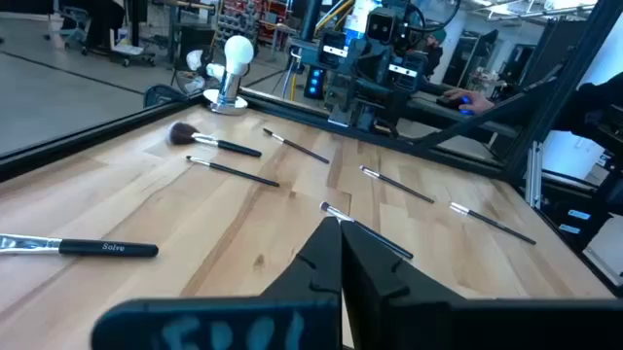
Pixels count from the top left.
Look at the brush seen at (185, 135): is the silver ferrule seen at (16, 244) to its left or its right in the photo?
Left.
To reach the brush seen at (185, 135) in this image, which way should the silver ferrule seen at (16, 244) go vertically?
Up.
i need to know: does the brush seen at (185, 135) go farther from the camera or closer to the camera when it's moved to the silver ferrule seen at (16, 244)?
Closer.
